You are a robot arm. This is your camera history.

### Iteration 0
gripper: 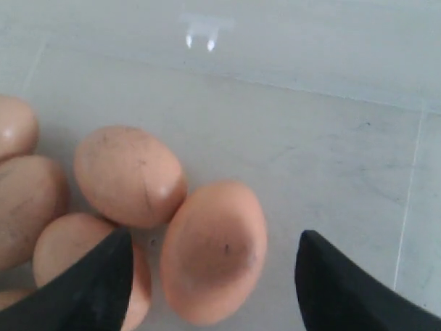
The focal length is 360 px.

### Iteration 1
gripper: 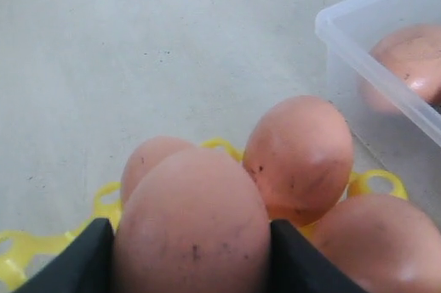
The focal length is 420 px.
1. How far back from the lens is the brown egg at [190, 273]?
3.4 inches.
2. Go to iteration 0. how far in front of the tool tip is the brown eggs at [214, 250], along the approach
0.4 inches.
